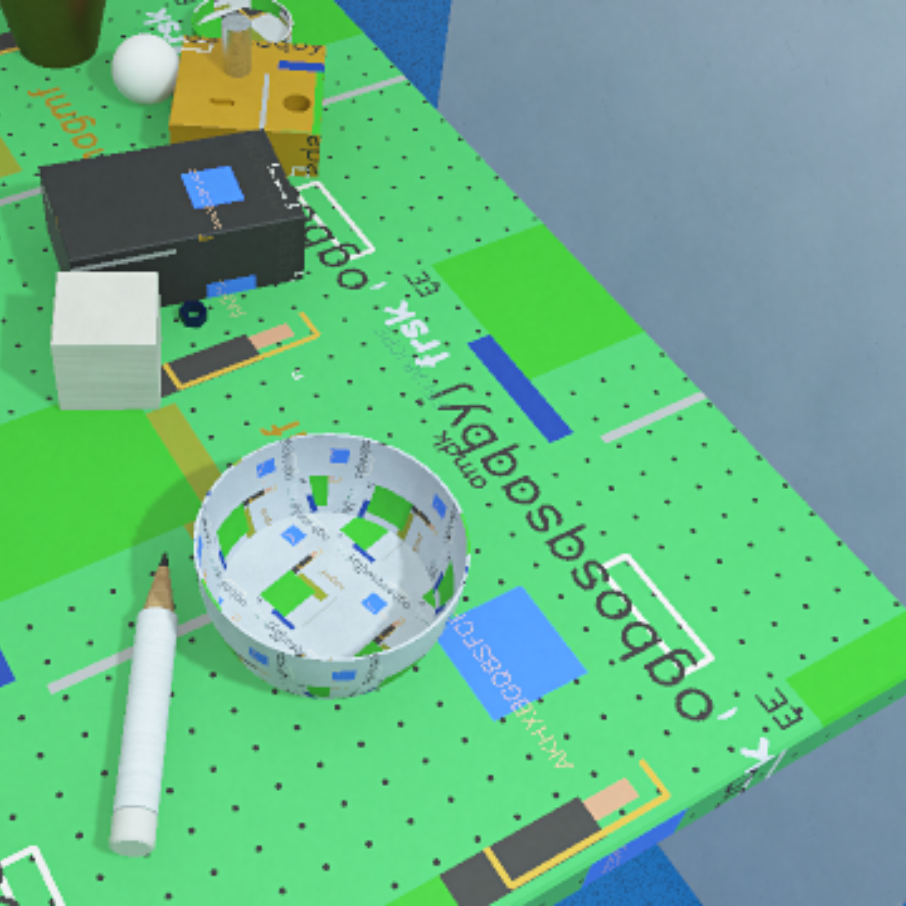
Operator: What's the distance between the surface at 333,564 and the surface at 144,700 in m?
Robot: 0.110
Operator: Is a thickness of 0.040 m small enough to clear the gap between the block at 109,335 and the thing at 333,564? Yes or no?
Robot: yes
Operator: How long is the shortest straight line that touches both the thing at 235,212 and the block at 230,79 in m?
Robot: 0.015
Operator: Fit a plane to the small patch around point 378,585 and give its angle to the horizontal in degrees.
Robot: 0
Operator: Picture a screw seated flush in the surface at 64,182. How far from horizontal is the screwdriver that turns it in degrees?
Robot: 90
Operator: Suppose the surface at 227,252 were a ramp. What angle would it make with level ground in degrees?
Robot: 90
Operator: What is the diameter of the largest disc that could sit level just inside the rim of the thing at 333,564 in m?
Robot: 0.112
